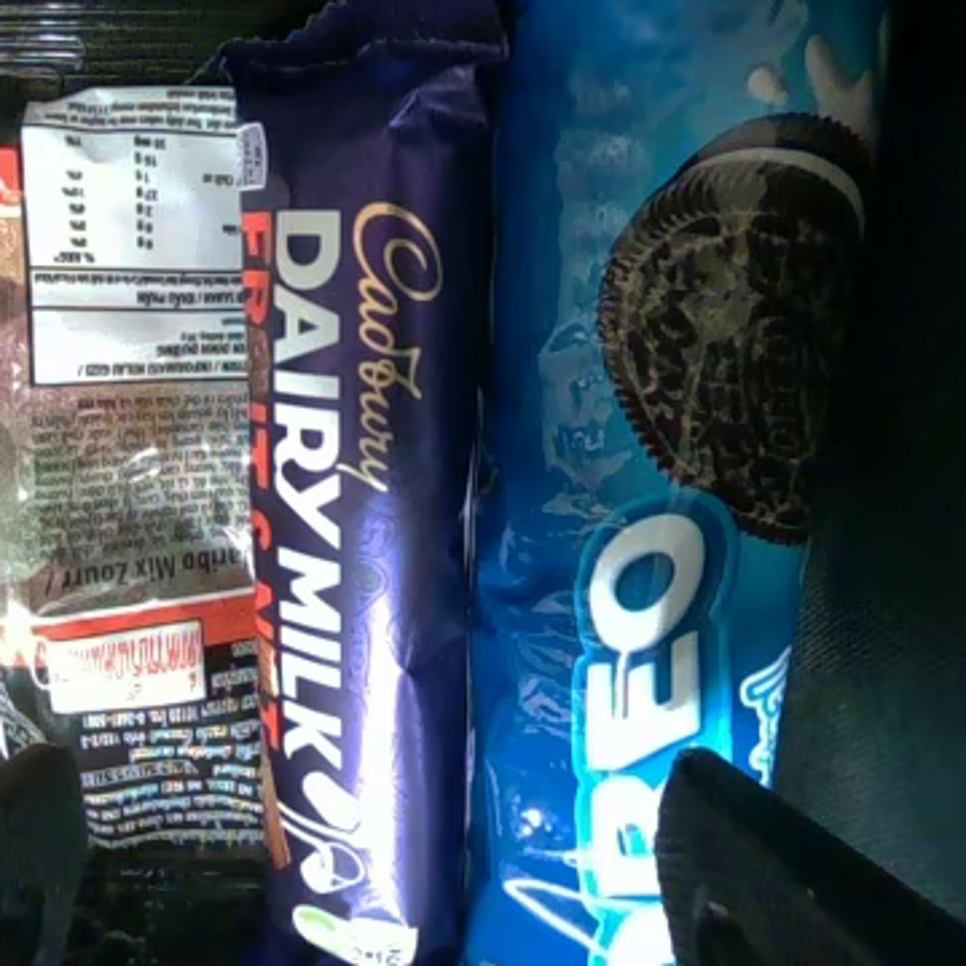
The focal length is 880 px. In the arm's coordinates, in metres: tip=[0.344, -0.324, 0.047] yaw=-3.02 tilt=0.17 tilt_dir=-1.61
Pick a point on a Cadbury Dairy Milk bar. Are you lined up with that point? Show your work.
Cadbury Dairy Milk bar: pixel (360, 97)
Where the gripper would land: (353, 709)
Offset right in the picture ≈ 0.000 m
Offset up in the picture ≈ 0.073 m
Picture right, in the arm's axes = (cos(yaw), sin(yaw)) = (cos(-3.02), sin(-3.02)) = (-0.993, -0.121)
Picture up, in the arm's axes = (-sin(yaw), cos(yaw)) = (0.121, -0.993)
Move = offset right × picture right + offset up × picture up = 0.000 × (-0.993, -0.121) + 0.073 × (0.121, -0.993) = (0.009, -0.072) m
Target = tip + move = (0.344, -0.324) + (0.009, -0.072) = (0.353, -0.396) m
Length of the move = √(0.009² + (-0.072)²) = 0.073 m
Lined up (within 0.02 m)? 0.073 ≥ 0.02, so no
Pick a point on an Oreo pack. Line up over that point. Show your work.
Oreo pack: pixel (688, 105)
Where the gripper would land: (353, 709)
Offset right in the picture ≈ 0.031 m
Offset up in the picture ≈ 0.071 m
Picture right, in the arm's axes = (cos(yaw), sin(yaw)) = (cos(-3.02), sin(-3.02)) = (-0.993, -0.121)
Picture up, in the arm's axes = (-sin(yaw), cos(yaw)) = (0.121, -0.993)
Move = offset right × picture right + offset up × picture up = 0.031 × (-0.993, -0.121) + 0.071 × (0.121, -0.993) = (-0.022, -0.074) m
Target = tip + move = (0.344, -0.324) + (-0.022, -0.074) = (0.322, -0.398) m
Length of the move = √((-0.022)² + (-0.074)²) = 0.077 m
Already lined up (within 0.02 m)? 0.077 ≥ 0.02, so no
